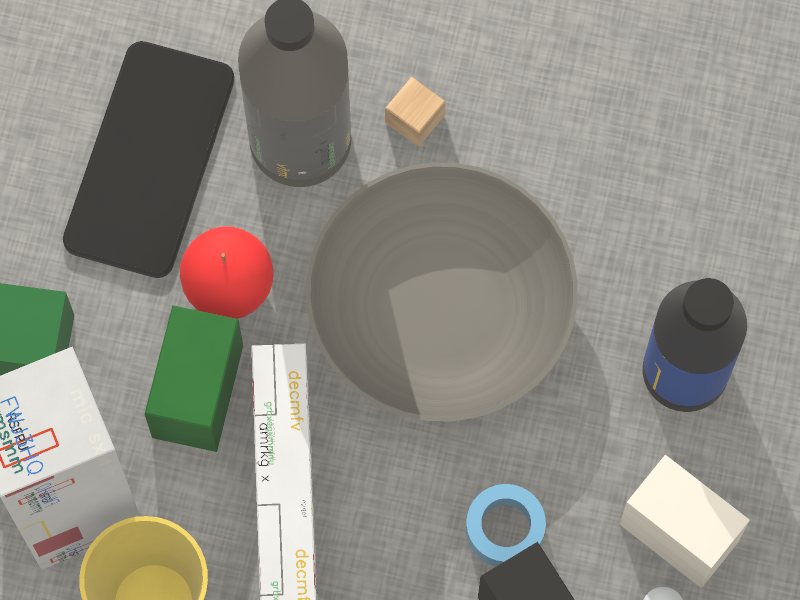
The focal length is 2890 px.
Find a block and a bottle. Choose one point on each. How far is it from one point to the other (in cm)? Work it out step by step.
Block: at (194, 378), depth ≈ 183.7 cm
Bottle: at (694, 345), depth ≈ 178.2 cm
Difference across the image ≈ 31.3 cm
Depth difference = 183.7 - 178.2 = 5.5 cm
Straight-line distance = √(difference across the image² + depth difference²) = √(31.3² + 5.5²) = 31.8 cm
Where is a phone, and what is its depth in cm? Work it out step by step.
Position in the image: (149, 159)
Edges: (113, 265), (184, 52)
Span in pixels = √((184 - 113)² + (265 - 52)²) = 225 px
Real span ≈ 15.7 cm
Depth = focal length × real span / span in pixels = 2890 × 15.7 / 225 = 201.7 cm
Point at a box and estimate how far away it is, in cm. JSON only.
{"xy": [58, 460], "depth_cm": 167.6}
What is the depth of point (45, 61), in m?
1.969
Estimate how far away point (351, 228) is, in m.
1.909
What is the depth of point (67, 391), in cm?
168.9
